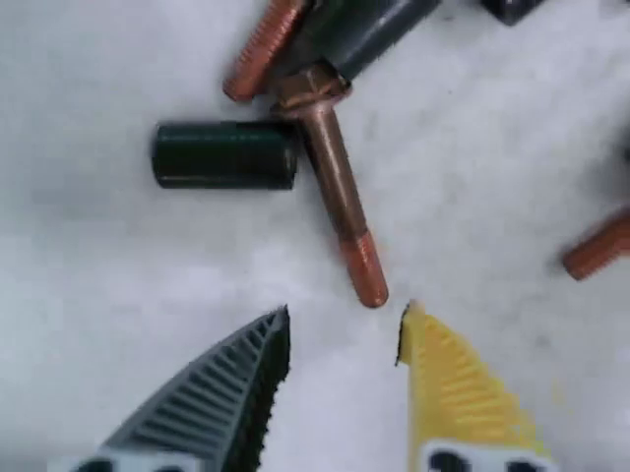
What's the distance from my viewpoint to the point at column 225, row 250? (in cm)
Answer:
Close to 14.0cm.
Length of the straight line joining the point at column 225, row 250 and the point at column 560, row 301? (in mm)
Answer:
It comes to 109mm.
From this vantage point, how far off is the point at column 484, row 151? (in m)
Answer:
Depth: 0.125m.
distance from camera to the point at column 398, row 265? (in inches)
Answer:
Close to 5.5in.
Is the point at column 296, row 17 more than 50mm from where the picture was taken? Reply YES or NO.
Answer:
YES
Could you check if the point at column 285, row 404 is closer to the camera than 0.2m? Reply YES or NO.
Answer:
YES
